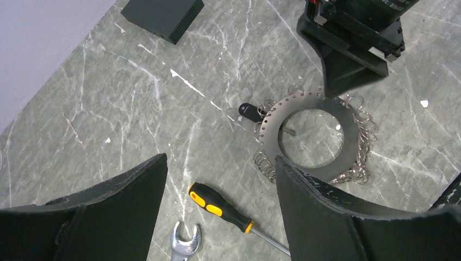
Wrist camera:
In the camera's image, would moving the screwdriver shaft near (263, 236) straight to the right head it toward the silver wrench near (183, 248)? No
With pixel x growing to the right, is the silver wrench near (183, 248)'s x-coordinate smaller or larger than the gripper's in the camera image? Smaller
